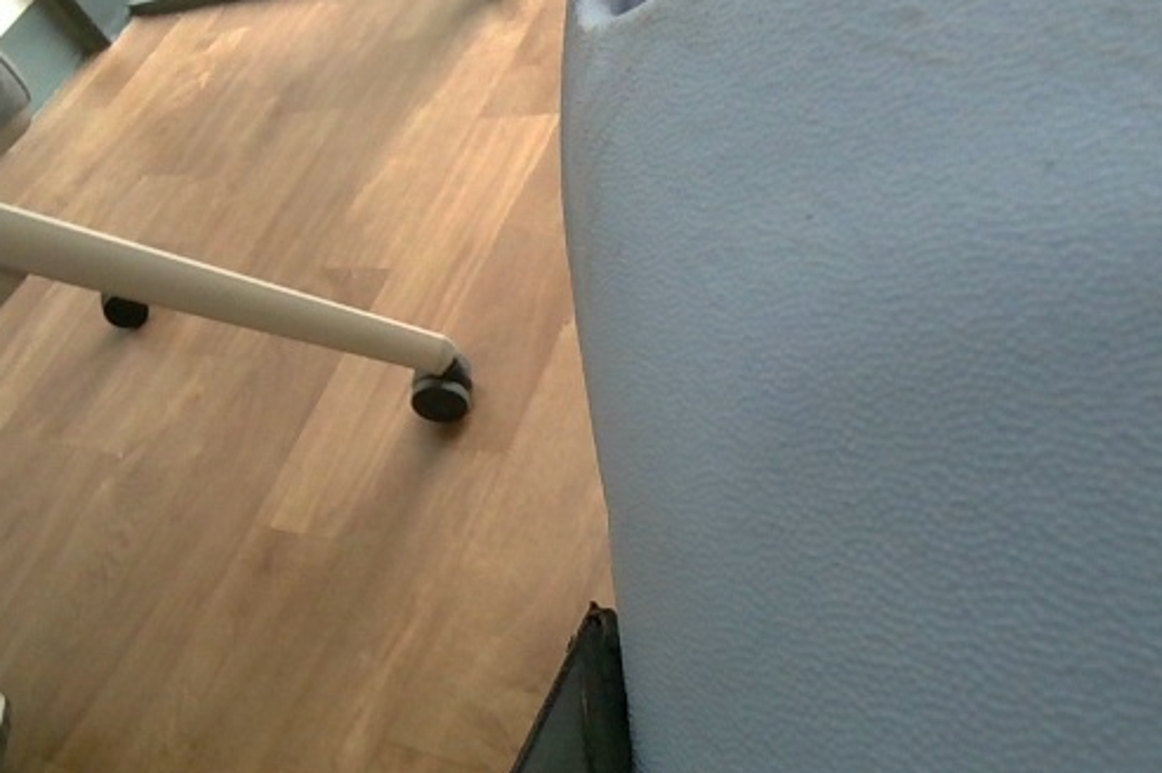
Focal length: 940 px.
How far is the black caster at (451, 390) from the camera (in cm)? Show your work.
True span ≈ 5.0 cm
Edge pixels: (413, 400), (473, 385)
Span in the image = √((473 − 413)² + (400 − 385)²) = 62 px
Depth = focal length × true span / span in the image = 940 × 5.0 / 62 = 75.8 cm
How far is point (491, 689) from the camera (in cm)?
64.3
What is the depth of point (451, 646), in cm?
67.4
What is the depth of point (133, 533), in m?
0.877
